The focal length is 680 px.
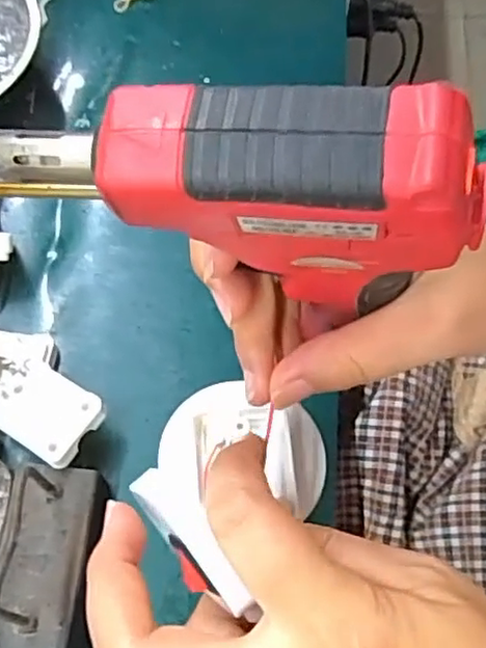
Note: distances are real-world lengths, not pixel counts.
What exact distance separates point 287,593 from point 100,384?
202mm

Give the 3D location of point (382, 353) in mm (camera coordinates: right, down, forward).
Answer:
(43, 10, 220)

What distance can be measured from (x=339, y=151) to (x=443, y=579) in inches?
4.77

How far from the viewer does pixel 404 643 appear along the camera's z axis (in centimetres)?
17.1

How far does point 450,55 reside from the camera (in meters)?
1.50

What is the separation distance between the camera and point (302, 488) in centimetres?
26.4

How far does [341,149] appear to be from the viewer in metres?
0.15

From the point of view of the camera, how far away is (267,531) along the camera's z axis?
0.580ft

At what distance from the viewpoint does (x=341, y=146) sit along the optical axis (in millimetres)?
148

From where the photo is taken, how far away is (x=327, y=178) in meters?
0.15

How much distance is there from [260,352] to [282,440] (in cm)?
4.8

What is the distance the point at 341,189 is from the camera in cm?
14.8

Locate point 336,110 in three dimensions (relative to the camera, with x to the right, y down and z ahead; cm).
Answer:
(1.9, -4.5, 14.9)

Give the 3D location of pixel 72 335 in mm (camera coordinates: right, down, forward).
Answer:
(-93, 7, 360)

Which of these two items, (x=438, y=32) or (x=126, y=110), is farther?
(x=438, y=32)

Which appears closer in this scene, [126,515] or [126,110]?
[126,110]

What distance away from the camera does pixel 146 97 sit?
158mm

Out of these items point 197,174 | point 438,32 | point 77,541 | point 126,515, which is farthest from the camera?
point 438,32

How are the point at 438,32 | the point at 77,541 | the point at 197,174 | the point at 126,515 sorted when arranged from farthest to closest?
1. the point at 438,32
2. the point at 77,541
3. the point at 126,515
4. the point at 197,174

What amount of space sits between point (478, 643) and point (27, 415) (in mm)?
214

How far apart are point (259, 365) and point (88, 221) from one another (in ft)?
0.66

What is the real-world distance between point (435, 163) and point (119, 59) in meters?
0.35
